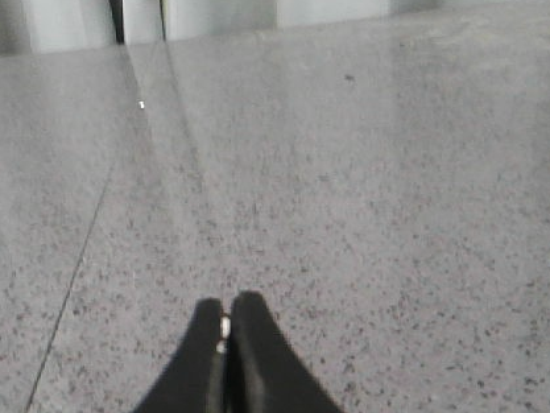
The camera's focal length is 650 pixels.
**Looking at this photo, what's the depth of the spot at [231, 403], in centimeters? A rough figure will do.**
Somewhere near 9 cm.

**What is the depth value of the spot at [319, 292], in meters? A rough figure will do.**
Close to 0.27 m.

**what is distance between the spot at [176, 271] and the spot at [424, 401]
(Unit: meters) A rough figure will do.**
Roughly 0.12 m in a straight line.

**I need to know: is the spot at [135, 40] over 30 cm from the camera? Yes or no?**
Yes.

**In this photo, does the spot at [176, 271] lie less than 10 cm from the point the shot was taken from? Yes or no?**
No.

